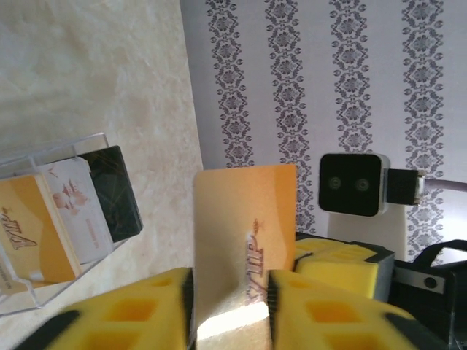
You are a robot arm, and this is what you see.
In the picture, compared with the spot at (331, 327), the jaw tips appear higher.
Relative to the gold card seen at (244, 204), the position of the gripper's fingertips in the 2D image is lower.
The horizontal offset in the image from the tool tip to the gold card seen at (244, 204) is 4mm right.
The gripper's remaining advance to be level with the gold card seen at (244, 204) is 10mm.
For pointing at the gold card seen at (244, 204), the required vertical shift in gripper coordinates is up.
